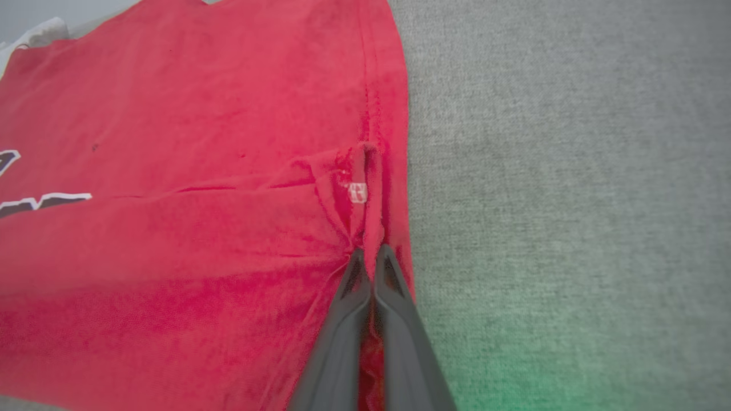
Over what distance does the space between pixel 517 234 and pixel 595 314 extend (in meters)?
0.031

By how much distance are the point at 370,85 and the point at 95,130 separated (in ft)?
0.488

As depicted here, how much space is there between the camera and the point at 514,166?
104mm

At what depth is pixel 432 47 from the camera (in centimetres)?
13.5

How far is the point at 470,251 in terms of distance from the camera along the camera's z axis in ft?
0.312

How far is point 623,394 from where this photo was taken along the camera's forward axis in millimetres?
74

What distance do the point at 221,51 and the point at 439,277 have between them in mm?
155

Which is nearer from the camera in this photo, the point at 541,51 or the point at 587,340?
the point at 587,340

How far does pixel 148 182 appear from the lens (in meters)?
0.123

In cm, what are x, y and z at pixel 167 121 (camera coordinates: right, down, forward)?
(-9.6, -4.0, 13.5)

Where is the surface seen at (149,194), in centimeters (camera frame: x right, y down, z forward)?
(-9.3, -0.4, 12.0)

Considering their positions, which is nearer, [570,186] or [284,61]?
[570,186]

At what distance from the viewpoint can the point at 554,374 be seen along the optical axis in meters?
0.079

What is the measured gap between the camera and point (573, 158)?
10.1 cm

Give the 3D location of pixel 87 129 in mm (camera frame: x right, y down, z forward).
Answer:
(-150, -40, 147)

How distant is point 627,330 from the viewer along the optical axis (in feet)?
0.260

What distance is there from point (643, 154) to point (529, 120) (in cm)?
4.1

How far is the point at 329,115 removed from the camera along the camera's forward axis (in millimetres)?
120

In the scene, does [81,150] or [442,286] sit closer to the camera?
[442,286]

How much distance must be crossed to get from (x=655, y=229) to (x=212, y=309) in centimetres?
15.2

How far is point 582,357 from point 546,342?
0.41 inches
